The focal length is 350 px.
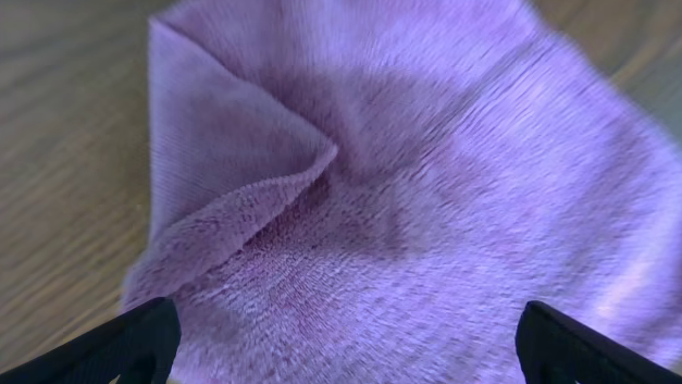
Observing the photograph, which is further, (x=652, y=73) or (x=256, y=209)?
(x=652, y=73)

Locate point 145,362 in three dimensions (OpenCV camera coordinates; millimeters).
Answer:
(-46, 40, 83)

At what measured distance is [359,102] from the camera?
0.598ft

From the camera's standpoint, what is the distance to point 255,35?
0.19 meters

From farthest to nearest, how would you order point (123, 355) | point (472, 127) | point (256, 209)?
1. point (472, 127)
2. point (256, 209)
3. point (123, 355)

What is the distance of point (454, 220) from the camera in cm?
17.5

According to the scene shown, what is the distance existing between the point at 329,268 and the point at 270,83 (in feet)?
0.33

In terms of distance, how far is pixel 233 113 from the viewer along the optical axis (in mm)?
179

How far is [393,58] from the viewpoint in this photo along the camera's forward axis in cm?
18.6

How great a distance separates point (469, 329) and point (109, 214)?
186mm

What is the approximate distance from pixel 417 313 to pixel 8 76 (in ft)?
0.80

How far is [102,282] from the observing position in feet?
0.57

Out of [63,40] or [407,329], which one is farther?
[63,40]

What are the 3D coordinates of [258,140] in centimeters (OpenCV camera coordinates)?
(-4.1, -2.5, 17.6)

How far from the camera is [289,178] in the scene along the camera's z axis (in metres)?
0.17

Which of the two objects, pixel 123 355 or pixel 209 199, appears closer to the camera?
pixel 123 355

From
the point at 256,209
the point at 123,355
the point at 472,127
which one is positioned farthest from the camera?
the point at 472,127

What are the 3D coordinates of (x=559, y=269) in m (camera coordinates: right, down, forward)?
(0.107, 0.038, 0.171)

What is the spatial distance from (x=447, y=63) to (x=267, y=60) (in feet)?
0.31

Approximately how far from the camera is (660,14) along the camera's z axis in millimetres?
195

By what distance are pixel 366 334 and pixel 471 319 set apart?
5.1 centimetres

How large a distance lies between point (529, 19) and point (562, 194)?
97 mm

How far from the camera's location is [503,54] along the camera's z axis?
0.19 m
